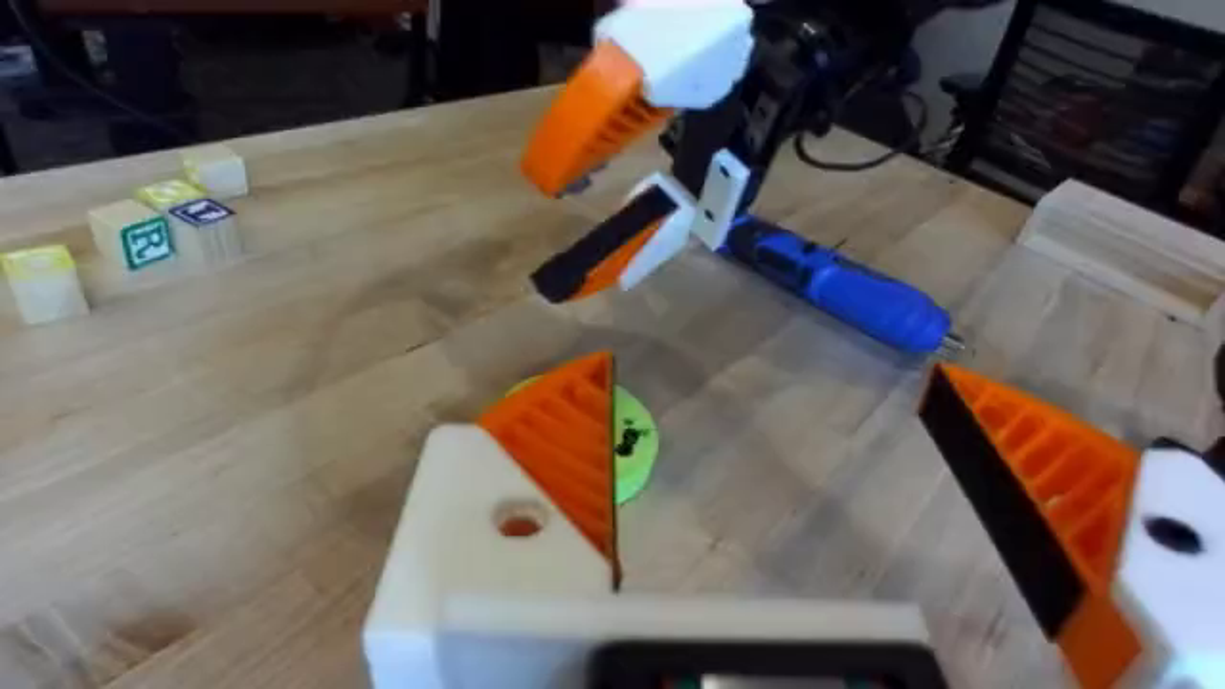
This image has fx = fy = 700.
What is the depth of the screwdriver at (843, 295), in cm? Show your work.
Real size ≈ 4.3 cm
Edges: (833, 315), (859, 264)
Apparent size = √((859 − 833)² + (315 − 264)²) = 57 px
Distance from the camera = focal length × real size / apparent size = 700 × 4.3 / 57 = 52.8 cm
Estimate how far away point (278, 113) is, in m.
2.409
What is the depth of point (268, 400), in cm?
37.2
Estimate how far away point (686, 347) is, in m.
0.482
